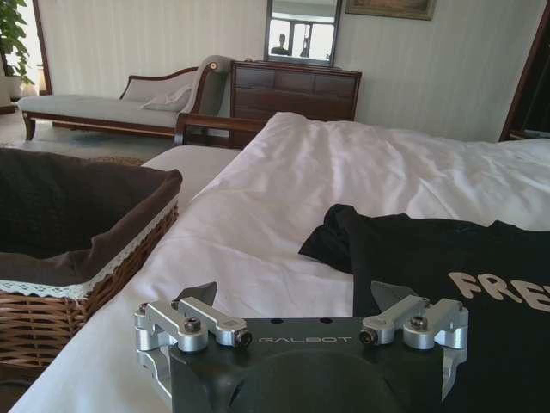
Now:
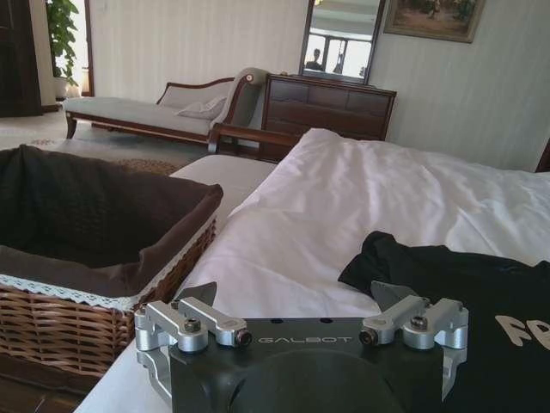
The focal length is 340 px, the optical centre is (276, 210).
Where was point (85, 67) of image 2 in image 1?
[39, 64]
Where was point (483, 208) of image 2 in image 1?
[443, 177]
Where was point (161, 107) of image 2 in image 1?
[125, 102]
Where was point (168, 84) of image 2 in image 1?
[131, 77]
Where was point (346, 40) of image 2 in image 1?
[311, 24]
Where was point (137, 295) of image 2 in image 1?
[90, 282]
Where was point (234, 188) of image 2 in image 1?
[200, 177]
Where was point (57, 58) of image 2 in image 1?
[7, 55]
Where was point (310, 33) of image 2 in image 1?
[273, 18]
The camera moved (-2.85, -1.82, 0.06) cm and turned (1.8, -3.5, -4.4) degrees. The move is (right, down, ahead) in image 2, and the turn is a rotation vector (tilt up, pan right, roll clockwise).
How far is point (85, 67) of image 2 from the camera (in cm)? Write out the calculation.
Same point in image 1: (39, 64)
Lens distortion: small
Without the rotation = (39, 64) rotated by (-1.8, 3.5, 4.4) degrees = (82, 66)
Shift in x = 82 − 85 = -3 px, too small to triangulate
Estimated depth ≈ 386.5 cm
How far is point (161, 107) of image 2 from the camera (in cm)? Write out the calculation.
Same point in image 1: (125, 102)
Lens distortion: small
Without the rotation = (125, 102) rotated by (-1.8, 3.5, 4.4) degrees = (158, 106)
Shift in x = 158 − 161 = -3 px, too small to triangulate
Estimated depth ≈ 321.8 cm
